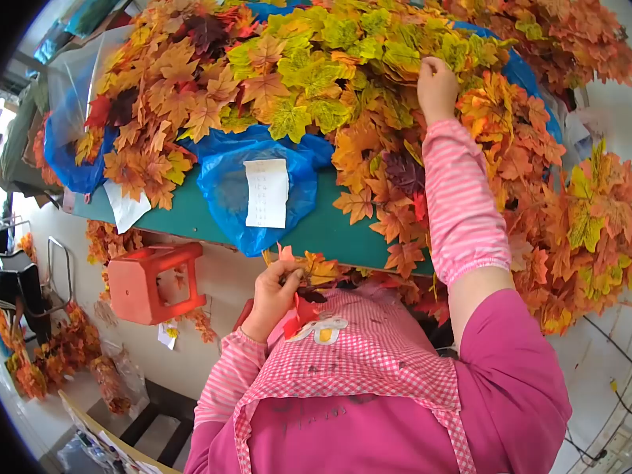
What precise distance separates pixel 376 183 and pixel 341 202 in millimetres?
86

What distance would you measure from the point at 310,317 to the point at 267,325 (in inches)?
2.85

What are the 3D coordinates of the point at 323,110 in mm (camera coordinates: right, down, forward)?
(9, -240, 418)

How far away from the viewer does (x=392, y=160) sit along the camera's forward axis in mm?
444

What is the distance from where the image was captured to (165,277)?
1.291 m

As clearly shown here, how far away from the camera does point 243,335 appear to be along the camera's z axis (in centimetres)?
35.7

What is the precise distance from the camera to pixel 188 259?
108.1 centimetres

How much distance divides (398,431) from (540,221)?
1.749 feet

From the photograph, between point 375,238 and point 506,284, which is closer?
point 506,284

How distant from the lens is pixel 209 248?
1274 millimetres

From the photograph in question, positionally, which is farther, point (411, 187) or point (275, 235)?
point (275, 235)

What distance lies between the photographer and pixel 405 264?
0.512m

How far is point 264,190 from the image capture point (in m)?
0.484

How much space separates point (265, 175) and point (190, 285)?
0.927m

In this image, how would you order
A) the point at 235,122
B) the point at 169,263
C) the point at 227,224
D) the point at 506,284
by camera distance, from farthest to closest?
the point at 169,263
the point at 227,224
the point at 235,122
the point at 506,284

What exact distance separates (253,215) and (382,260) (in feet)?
0.958

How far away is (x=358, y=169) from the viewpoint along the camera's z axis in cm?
47.6

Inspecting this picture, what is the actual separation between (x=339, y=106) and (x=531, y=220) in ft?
1.417

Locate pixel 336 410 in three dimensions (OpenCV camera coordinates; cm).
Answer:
(1.5, 15.5, 17.8)

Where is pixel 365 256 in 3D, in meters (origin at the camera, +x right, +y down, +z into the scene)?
(0.108, 0.041, 0.522)

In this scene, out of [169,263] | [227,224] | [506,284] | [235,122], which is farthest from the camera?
[169,263]

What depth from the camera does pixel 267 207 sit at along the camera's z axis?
49.3 cm
